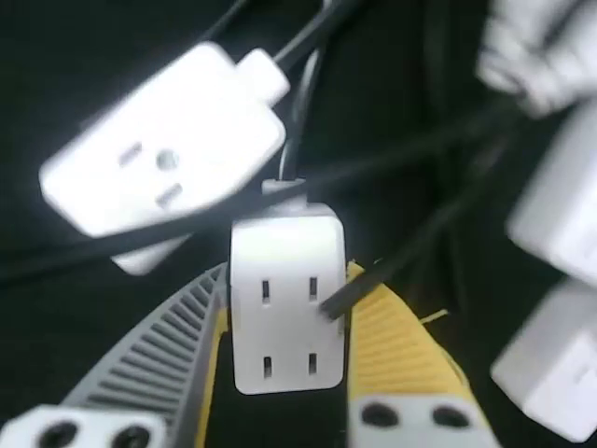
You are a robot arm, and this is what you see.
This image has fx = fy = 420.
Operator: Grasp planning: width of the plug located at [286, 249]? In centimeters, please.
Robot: 2.8
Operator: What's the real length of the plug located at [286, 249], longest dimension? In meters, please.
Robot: 0.056
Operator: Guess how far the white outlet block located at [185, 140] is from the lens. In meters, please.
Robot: 0.117
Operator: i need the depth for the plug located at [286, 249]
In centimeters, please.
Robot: 11.9
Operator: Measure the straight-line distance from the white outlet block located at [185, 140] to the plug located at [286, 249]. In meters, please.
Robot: 0.041
